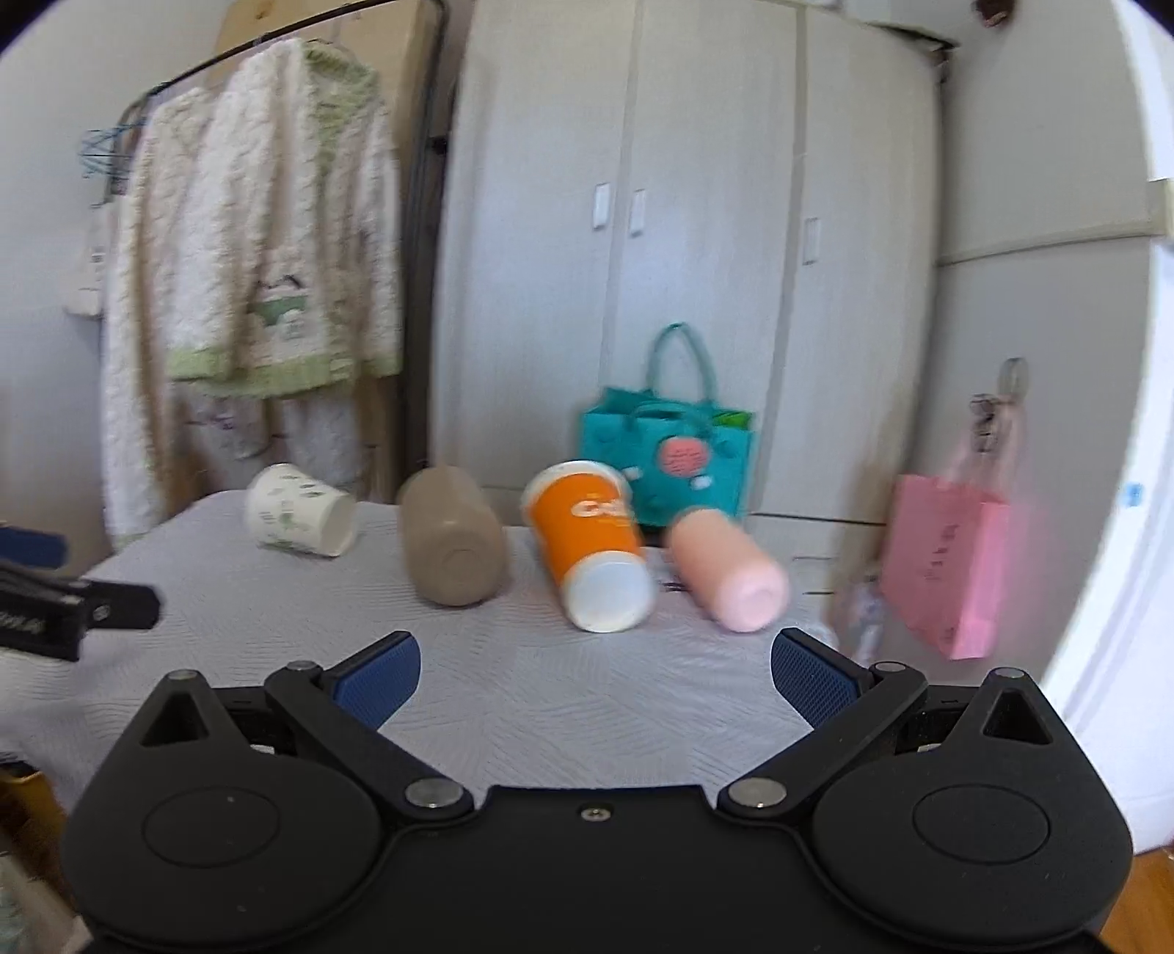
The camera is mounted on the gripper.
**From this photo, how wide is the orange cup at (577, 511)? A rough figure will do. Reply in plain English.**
About 69 millimeters across.

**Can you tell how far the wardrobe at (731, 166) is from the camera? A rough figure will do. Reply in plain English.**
Depth: 913 millimeters.

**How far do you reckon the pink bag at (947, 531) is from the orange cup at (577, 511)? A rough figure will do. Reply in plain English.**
I'd say 762 millimeters.

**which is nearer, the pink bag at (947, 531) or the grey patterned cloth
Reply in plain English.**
The grey patterned cloth, by the look of it.

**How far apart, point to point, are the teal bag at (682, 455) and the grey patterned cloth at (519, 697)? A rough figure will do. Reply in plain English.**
About 659 millimeters apart.

